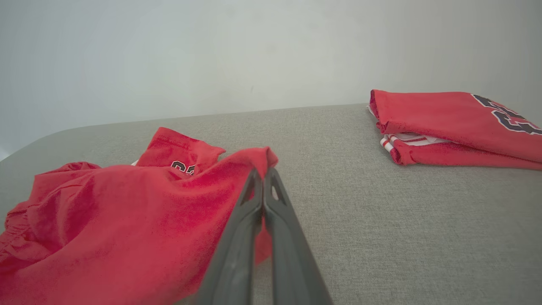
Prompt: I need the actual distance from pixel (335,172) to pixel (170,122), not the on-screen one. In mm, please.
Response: Around 331 mm.

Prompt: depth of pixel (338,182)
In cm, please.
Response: Around 23.6 cm.

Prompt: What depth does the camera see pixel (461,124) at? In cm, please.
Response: Around 24.7 cm.

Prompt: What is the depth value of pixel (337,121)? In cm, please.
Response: Around 35.3 cm.

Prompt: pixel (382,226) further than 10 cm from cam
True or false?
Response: True.

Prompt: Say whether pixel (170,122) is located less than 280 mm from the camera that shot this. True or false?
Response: False.

